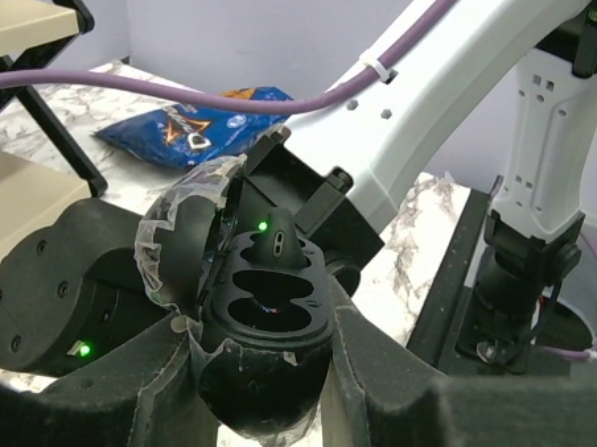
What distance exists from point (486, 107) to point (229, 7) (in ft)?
1.526

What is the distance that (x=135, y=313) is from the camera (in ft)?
0.668

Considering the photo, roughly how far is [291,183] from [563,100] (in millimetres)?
224

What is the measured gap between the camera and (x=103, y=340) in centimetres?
19.3

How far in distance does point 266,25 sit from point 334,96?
687mm

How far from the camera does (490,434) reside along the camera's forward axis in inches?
1.28

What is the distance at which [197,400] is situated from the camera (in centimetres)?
9.6

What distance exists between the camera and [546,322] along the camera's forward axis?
1.904ft

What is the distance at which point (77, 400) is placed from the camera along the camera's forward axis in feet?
0.205

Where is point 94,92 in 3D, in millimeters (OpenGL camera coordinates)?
(-348, 223, -874)

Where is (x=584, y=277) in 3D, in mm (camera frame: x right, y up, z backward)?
(369, -70, -666)

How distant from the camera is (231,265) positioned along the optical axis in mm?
107

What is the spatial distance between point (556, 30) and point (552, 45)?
0.014 metres

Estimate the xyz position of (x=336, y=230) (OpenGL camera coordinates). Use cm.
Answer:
(1.7, -0.3, -23.9)

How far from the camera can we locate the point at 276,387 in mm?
83

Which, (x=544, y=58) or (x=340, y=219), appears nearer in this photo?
(x=340, y=219)

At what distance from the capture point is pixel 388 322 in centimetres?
55.5

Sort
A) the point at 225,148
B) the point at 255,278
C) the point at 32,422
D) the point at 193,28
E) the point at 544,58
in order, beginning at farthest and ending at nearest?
the point at 193,28
the point at 225,148
the point at 544,58
the point at 255,278
the point at 32,422

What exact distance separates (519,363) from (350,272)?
14.45 inches

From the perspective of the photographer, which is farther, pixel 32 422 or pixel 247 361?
pixel 247 361

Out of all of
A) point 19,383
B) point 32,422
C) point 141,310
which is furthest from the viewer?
point 19,383

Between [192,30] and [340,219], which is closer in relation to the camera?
[340,219]

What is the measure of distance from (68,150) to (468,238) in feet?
1.738
